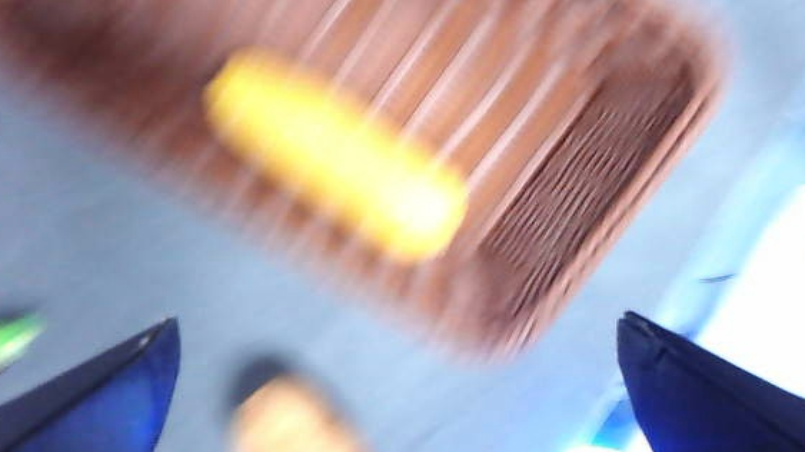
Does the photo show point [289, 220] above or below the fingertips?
above
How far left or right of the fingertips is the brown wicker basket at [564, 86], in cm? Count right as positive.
10.8
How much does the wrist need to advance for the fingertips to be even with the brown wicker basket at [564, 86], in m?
0.318
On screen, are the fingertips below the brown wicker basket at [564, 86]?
yes
